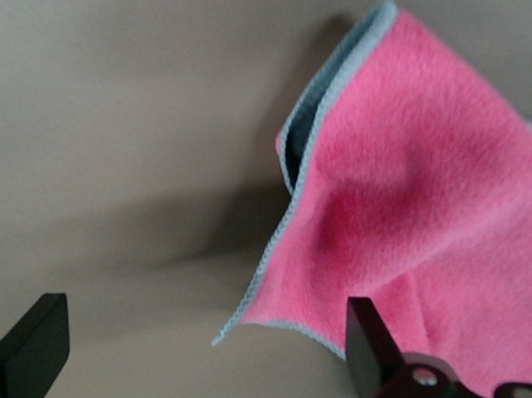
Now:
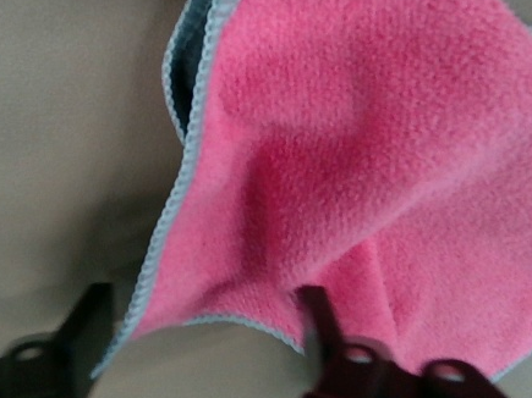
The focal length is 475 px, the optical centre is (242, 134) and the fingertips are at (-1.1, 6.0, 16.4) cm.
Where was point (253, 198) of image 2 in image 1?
[326, 232]
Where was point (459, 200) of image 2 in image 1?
[481, 251]
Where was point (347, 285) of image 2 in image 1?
[395, 307]
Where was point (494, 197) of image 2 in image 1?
[509, 250]
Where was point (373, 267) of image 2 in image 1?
[413, 297]
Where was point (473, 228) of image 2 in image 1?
[493, 277]
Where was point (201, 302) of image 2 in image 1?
[279, 309]
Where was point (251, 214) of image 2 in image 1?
[322, 244]
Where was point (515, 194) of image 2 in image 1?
[525, 249]
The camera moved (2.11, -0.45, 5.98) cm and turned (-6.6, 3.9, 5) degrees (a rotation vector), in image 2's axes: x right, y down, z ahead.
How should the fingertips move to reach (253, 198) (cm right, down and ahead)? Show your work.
Match in image 1: (326, 232)
Lens distortion: small
Without the rotation = (326, 232) rotated by (6.6, -3.9, -5) degrees = (298, 169)
Parallax in x = 298 - 253 = 45 px
Pixels from centre = 298 - 242 = 56 px
Depth = (focal length * move right - pixels from centre * move ahead) / parallax = (475 * 2.11 - 56 * 5.98) / 45 = (1002.25 - 334.88) / 45 = 667.37 / 45 = 14.8 cm
Right of the camera = (x - centre x) * depth / focal length = (253 - 242) * 14.8 / 475 = 0.3 cm
Down from the camera = (y - centre y) * depth / focal length = (198 - 134) * 14.8 / 475 = 2.0 cm
From the fingertips = (right, down, depth) - fingertips = (0.3, 2.0, 14.8) - (-1.1, 6.0, 16.4) = (1.4, -4.0, -1.6) cm
Between the fingers? no
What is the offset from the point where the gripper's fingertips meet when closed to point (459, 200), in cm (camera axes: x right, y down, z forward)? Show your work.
Match in image 1: (481, 251)
Lens distortion: small
Without the rotation = (481, 251) rotated by (6.6, -3.9, -5) degrees = (444, 173)
Parallax in y = 173 - 200 = -27 px
Pixels from centre = 173 - 134 = 39 px
Depth = (focal length * move down - pixels from centre * move ahead) / parallax = (475 * (-0.45) - 39 * 5.98) / (-27) = (-213.75 - 233.22) / (-27) = -446.97 / (-27) = 16.6 cm
Right of the camera = (x - centre x) * depth / focal length = (459 - 242) * 16.6 / 475 = 7.6 cm
Down from the camera = (y - centre y) * depth / focal length = (200 - 134) * 16.6 / 475 = 2.3 cm
From the fingertips = (right, down, depth) - fingertips = (7.6, 2.3, 16.6) - (-1.1, 6.0, 16.4) = (8.7, -3.7, 0.2) cm
Between the fingers? no
